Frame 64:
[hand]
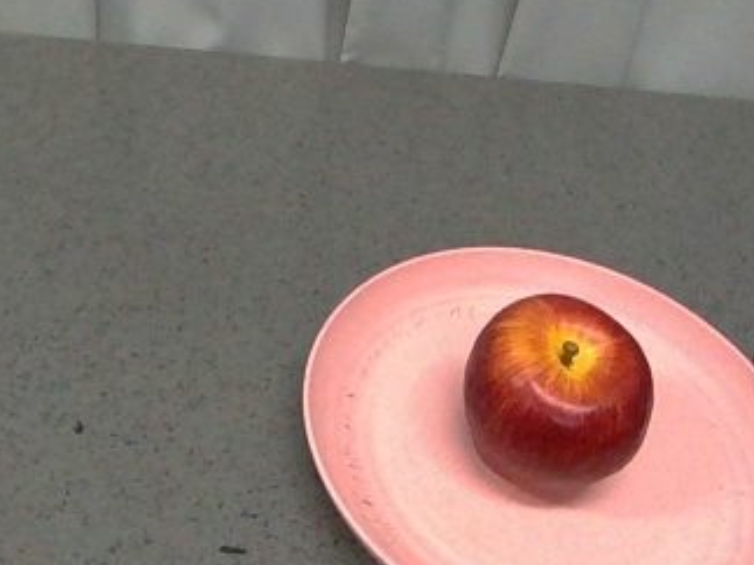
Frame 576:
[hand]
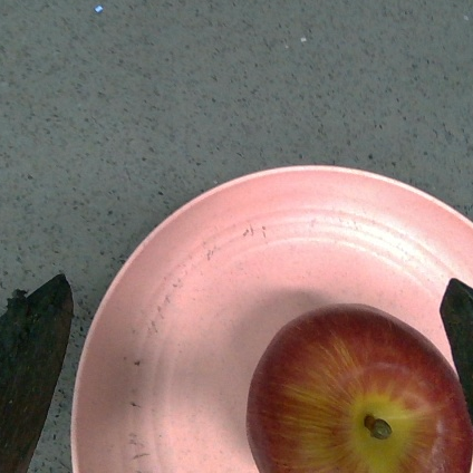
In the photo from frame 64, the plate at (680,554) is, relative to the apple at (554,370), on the right.
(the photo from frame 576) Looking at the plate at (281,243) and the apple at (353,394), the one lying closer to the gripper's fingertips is the apple.
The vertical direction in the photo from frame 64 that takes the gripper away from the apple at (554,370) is up.
